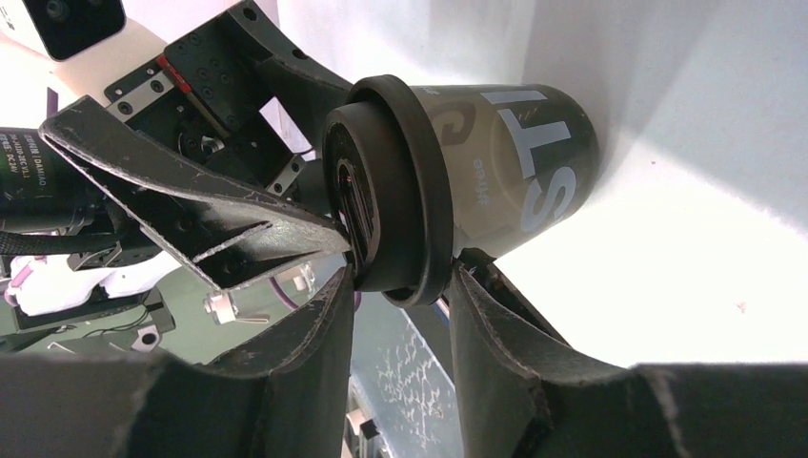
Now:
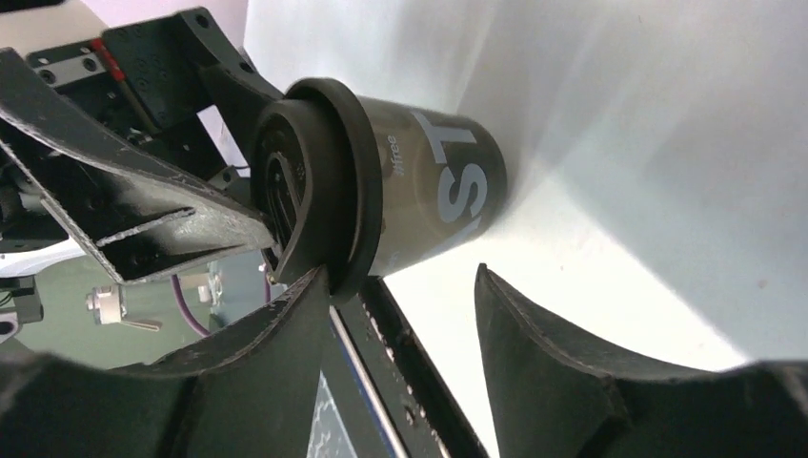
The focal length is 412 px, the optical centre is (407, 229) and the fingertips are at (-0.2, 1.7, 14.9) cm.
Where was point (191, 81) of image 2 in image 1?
[250, 77]
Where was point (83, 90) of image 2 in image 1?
[157, 110]
